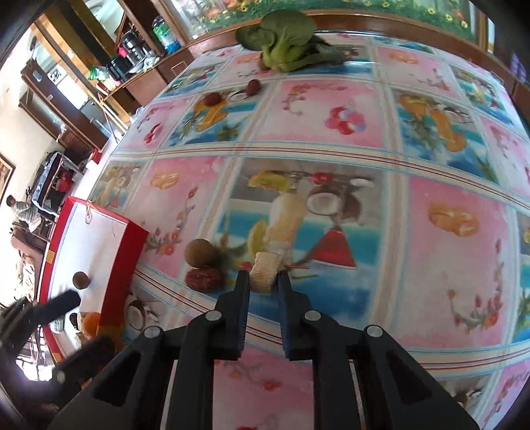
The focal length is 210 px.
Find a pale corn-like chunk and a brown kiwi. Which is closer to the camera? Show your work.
Pale corn-like chunk: at (265, 271), depth ≈ 11.6 cm
Brown kiwi: at (199, 252), depth ≈ 13.9 cm
Comparison: 11.6 < 13.9
Closer to the camera: pale corn-like chunk
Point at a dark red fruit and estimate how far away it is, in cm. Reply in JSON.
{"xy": [204, 279], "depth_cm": 13.3}
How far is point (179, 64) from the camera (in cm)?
93.9
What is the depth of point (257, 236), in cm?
14.9
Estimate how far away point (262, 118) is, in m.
0.204
